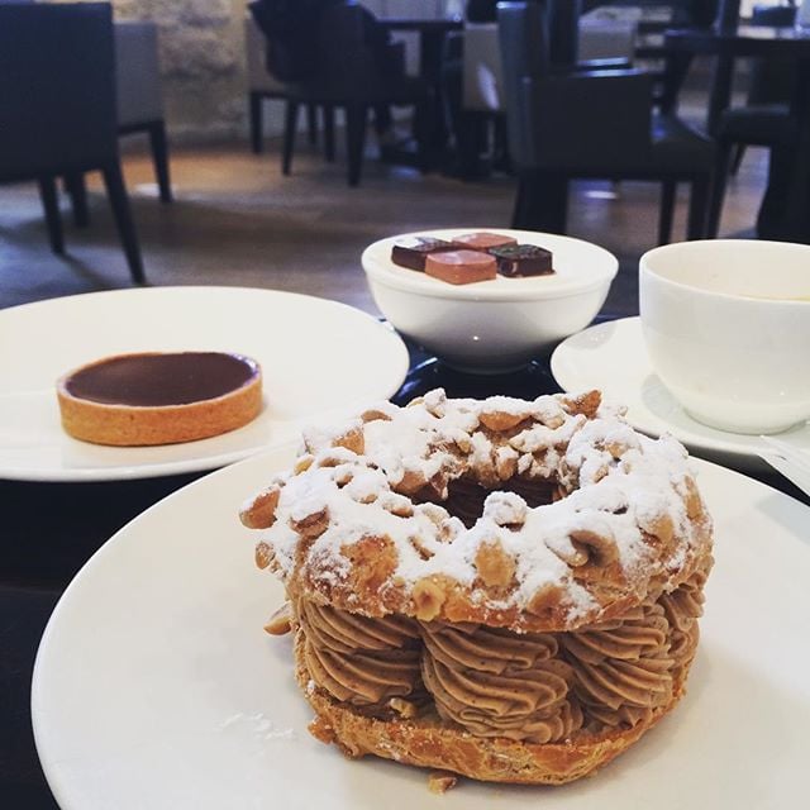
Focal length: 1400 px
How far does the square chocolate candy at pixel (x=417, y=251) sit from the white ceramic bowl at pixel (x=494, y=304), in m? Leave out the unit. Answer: 0.051
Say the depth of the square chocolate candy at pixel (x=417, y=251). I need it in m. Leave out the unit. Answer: 0.560
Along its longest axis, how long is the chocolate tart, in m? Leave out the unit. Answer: 0.073
